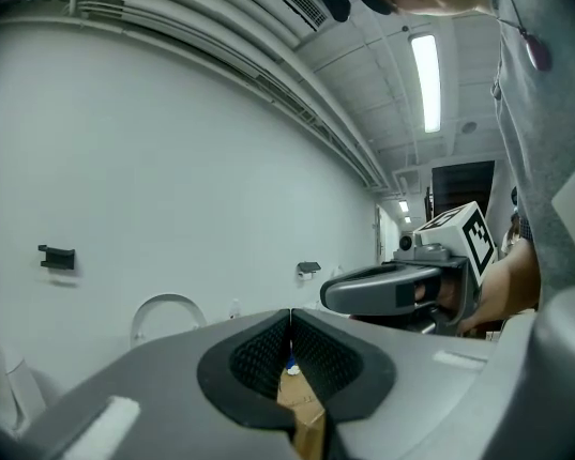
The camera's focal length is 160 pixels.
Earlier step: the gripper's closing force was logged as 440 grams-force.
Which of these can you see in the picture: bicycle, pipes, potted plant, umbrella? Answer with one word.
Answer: Pipes
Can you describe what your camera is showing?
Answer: A wide-angle view of a room with a pale wall, pipes along the ceiling, dark gripper fingers in front, and a person on the right holding a grey device with a marker cube.
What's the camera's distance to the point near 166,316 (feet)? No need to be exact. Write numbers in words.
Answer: Two feet
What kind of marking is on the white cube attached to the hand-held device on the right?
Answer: Black-and-white square marker pattern
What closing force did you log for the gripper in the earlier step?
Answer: 440 grams-force
